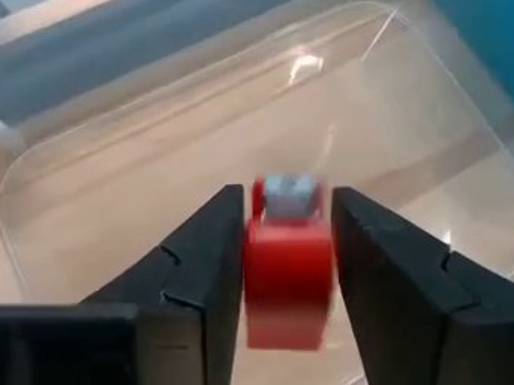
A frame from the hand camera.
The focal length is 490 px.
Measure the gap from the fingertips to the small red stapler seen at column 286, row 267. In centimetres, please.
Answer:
2.2
